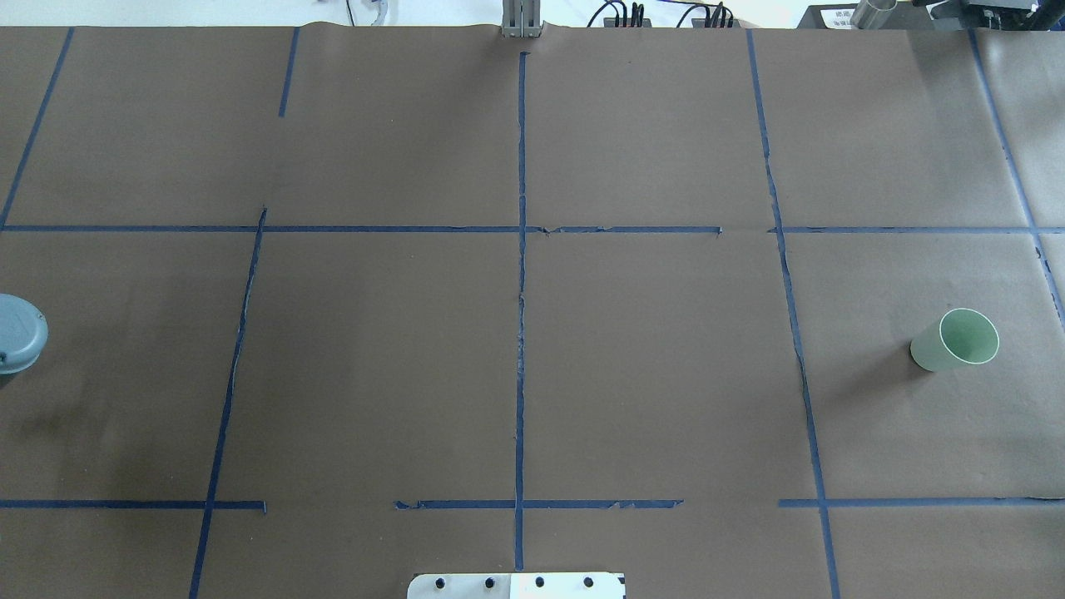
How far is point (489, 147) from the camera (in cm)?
95.0
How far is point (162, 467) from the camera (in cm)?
76.5
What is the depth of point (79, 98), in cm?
97.7
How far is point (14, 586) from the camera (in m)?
0.71
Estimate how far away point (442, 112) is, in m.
0.97
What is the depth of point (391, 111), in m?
0.98
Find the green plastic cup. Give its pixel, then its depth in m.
(963, 337), 0.800 m
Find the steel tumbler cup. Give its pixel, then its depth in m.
(865, 16), 1.077 m
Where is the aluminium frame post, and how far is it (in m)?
(521, 18), 0.992 m
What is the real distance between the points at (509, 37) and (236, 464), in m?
0.81
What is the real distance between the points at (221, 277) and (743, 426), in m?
0.79
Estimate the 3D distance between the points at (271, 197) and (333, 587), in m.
0.58
